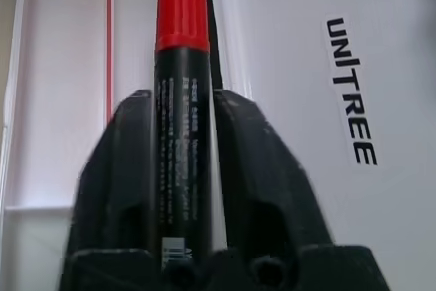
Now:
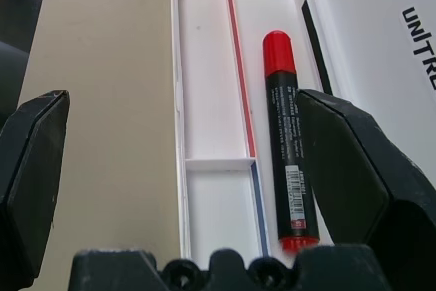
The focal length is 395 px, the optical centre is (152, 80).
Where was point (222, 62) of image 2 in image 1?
[85, 49]
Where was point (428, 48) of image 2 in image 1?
[353, 79]
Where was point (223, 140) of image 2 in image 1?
[71, 169]
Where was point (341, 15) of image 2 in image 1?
[248, 5]
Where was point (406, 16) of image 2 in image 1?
[331, 28]
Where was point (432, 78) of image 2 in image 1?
[351, 121]
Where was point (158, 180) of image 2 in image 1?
out of view
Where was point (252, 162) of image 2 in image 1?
hidden
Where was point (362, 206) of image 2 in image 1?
on the gripper
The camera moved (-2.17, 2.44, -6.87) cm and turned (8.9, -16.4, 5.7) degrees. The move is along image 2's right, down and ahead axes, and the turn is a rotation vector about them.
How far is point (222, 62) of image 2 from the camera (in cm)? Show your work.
Match in image 1: (85, 49)
Lens distortion: small
Corrected for the turn = (85, 49) rotated by (-8.9, 16.4, -5.7) degrees = (199, 112)
Disparity in y = 112 - 62 = 50 px
Pixels from centre = 112 - 80 = 32 px
Depth = (focal length * move down - pixels from centre * move ahead) / disparity = (395 * 2.44 - 32 * (-6.87)) / 50 = (963.8 - (-219.84)) / 50 = 1183.64 / 50 = 23.7 cm
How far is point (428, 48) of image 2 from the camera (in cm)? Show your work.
Match in image 1: (353, 79)
Lens distortion: too large to triangulate
Depth by eye ≈ 17.4 cm
